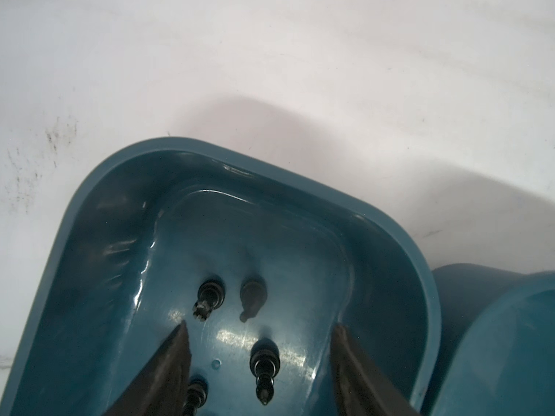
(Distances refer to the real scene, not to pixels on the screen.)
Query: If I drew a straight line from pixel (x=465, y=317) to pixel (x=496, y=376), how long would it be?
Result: My estimate is 10.9 centimeters.
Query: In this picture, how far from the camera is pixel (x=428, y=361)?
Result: About 10.6 centimeters.
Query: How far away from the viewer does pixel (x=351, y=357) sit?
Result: It's about 7.8 centimeters away.
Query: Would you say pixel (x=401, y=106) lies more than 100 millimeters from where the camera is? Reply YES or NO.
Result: YES
